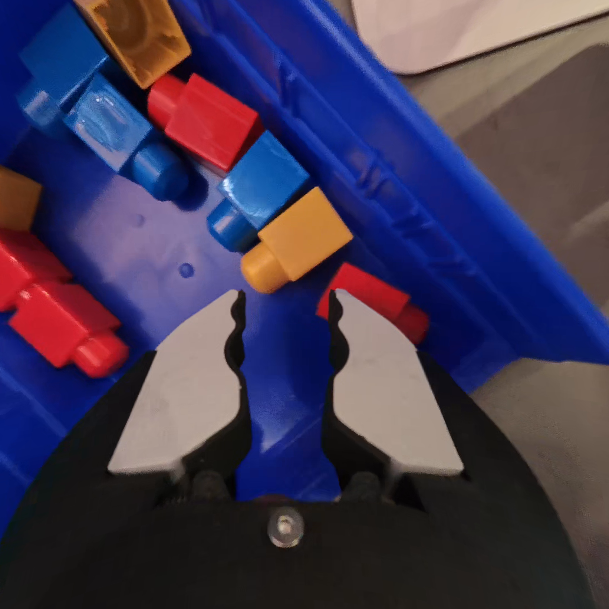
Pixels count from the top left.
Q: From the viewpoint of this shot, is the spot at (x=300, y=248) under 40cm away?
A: Yes
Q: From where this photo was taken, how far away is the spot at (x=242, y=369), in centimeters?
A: 19.6
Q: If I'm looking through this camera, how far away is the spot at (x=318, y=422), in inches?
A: 7.6
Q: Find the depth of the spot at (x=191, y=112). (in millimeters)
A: 150
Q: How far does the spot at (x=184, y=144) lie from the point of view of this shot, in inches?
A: 6.0
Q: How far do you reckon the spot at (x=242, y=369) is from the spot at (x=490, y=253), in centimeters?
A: 15.3
